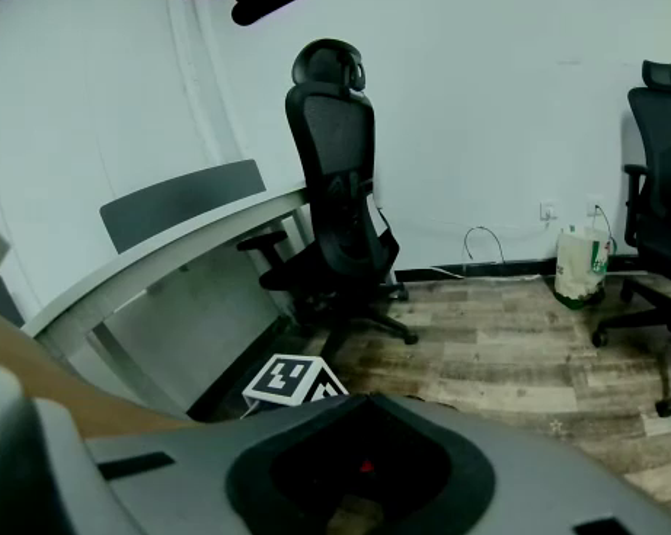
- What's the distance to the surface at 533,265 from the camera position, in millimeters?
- approx. 892 millimeters
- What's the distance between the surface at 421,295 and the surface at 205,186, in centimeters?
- approx. 122.3 centimeters
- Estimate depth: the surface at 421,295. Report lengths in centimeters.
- approx. 116.7 centimeters
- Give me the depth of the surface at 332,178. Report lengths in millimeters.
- approx. 705 millimeters
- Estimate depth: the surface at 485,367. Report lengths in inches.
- approx. 24.5 inches
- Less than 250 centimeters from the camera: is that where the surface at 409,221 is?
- yes
